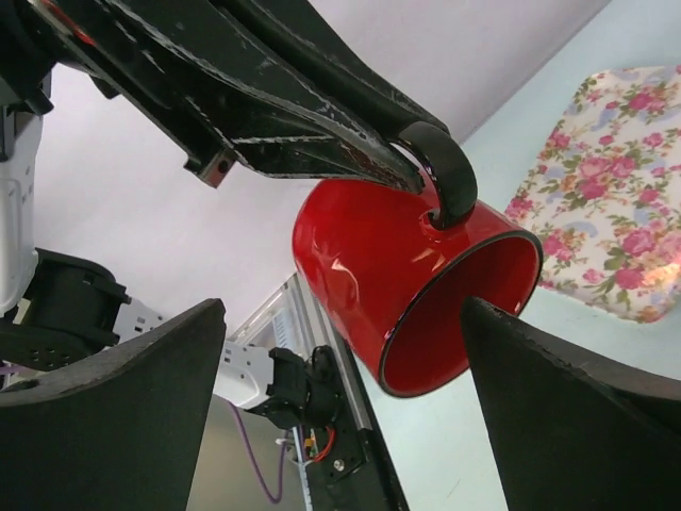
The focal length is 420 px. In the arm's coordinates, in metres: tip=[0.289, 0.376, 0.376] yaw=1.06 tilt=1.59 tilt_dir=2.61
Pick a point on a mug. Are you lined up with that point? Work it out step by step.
Mug: pixel (391, 260)
Spot straight below the gripper: (367, 321)
Gap right in the picture ≈ 0.017 m
Gap up in the picture ≈ 0.016 m
Picture right, in the arm's axes = (cos(yaw), sin(yaw)) = (cos(1.06), sin(1.06)) = (0.489, 0.872)
Picture up, in the arm's axes = (-sin(yaw), cos(yaw)) = (-0.872, 0.489)
Move = gap right × picture right + gap up × picture up = 0.017 × (0.489, 0.872) + 0.016 × (-0.872, 0.489) = (-0.006, 0.023) m
New position = tip + move = (0.289, 0.376) + (-0.006, 0.023) = (0.283, 0.399) m
Length of the move = √((-0.006)² + 0.023²) = 0.024 m
Lined up (within 0.02 m)? 0.024 ≥ 0.02, so no
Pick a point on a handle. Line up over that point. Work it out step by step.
Handle: pixel (445, 164)
Spot straight below the gripper: (367, 321)
Gap right in the picture ≈ 0.055 m
Gap up in the picture ≈ 0.021 m
Picture right, in the arm's axes = (cos(yaw), sin(yaw)) = (cos(1.06), sin(1.06)) = (0.489, 0.872)
Picture up, in the arm's axes = (-sin(yaw), cos(yaw)) = (-0.872, 0.489)
Move = gap right × picture right + gap up × picture up = 0.055 × (0.489, 0.872) + 0.021 × (-0.872, 0.489) = (0.009, 0.058) m
New position = tip + move = (0.289, 0.376) + (0.009, 0.058) = (0.298, 0.434) m
Length of the move = √(0.009² + 0.058²) = 0.059 m
Lined up before the move (within 0.02 m)? 0.059 ≥ 0.02, so no
